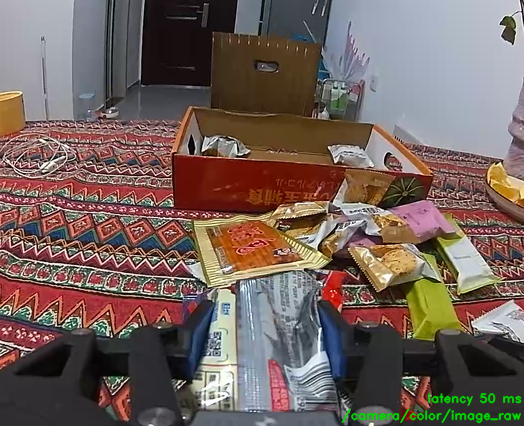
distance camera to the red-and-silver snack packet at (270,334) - 0.128 metres
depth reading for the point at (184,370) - 0.095 metres
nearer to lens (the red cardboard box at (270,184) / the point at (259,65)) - the red cardboard box at (270,184)
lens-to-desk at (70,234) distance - 0.368 metres
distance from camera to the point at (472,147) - 1.099 metres
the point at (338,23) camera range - 2.593 metres
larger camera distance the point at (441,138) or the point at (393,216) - the point at (441,138)
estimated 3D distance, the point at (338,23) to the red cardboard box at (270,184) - 2.659 metres
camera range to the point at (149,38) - 4.283 metres
